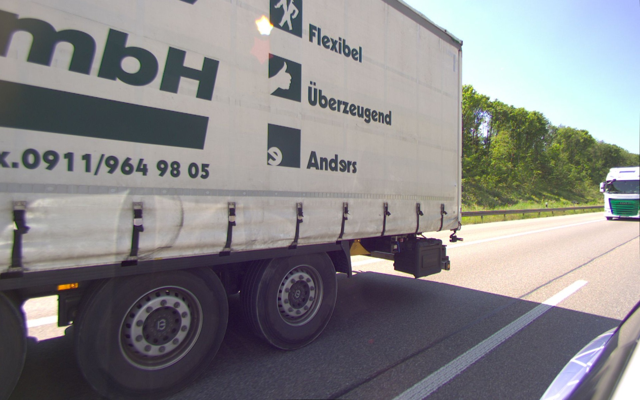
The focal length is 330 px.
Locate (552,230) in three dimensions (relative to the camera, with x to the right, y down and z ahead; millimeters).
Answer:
(10957, 1544, 15340)

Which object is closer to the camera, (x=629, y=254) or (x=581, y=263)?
(x=581, y=263)

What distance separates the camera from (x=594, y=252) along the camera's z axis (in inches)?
364

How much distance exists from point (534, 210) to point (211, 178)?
32.3 metres

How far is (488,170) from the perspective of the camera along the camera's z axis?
77.7 meters

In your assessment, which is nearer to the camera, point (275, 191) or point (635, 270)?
point (275, 191)

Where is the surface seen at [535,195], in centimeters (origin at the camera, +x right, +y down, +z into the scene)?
(5072, -14, 7626)

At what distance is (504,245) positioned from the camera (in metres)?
10.7

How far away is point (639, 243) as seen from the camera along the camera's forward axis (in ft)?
36.5

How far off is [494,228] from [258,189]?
16.6 meters

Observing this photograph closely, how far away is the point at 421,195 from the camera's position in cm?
452

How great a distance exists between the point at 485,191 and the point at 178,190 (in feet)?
224

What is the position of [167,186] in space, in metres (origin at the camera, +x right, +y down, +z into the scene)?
(-1.05, -0.06, 2.34)

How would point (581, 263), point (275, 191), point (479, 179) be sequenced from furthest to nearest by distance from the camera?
point (479, 179)
point (581, 263)
point (275, 191)

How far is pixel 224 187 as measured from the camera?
2.63m

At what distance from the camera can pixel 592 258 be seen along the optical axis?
8350 mm

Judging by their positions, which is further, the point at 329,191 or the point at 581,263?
the point at 581,263

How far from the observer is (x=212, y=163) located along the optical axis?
9.58 feet

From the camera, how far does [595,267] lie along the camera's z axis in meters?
7.16

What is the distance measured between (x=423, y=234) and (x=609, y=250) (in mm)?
8024

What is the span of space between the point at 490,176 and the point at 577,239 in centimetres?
6557

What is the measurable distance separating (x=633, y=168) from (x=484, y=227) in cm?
1815

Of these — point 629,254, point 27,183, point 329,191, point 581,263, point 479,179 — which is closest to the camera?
point 27,183
